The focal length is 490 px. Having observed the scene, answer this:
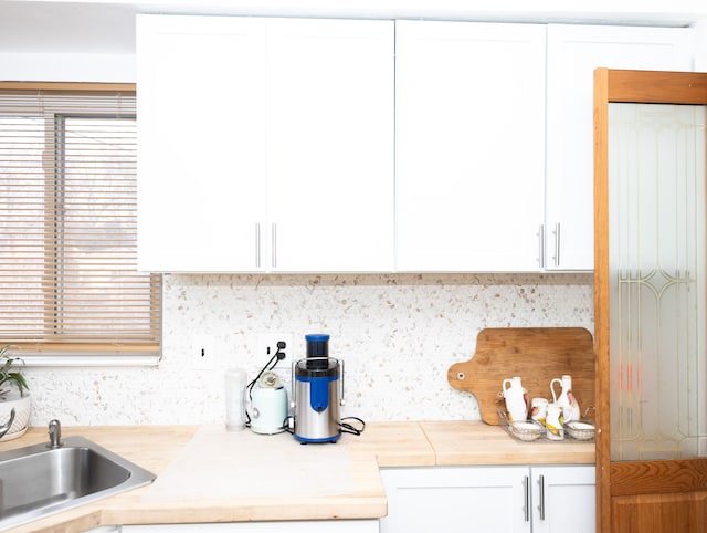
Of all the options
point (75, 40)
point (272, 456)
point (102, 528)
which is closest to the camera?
point (102, 528)

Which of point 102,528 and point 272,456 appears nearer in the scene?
point 102,528

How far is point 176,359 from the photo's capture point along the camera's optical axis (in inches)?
79.0

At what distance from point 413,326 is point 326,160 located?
780mm

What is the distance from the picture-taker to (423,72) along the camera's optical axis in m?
1.69

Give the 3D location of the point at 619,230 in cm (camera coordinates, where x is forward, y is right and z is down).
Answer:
(167, 90, -12)

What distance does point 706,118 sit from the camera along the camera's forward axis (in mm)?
1692

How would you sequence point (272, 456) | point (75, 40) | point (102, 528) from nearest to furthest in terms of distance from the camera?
point (102, 528) < point (272, 456) < point (75, 40)

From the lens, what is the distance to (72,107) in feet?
6.66

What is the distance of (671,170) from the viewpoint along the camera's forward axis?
1698 mm

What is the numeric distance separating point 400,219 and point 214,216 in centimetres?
63

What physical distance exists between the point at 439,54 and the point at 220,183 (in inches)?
34.2

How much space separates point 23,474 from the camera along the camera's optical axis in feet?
5.38

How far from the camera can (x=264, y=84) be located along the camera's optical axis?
1.67 m

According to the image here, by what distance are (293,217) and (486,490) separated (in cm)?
112

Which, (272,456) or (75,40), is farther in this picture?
(75,40)

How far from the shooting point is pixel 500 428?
6.28ft

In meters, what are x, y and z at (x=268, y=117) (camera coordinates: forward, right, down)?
(1.67, -0.29, -0.50)

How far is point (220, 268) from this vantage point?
5.49 feet

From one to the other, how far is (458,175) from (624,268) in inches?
25.2

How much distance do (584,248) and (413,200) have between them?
2.03 feet

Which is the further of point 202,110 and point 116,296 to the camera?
point 116,296

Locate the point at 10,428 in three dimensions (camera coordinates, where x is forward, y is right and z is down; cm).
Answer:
(181, -126, 59)
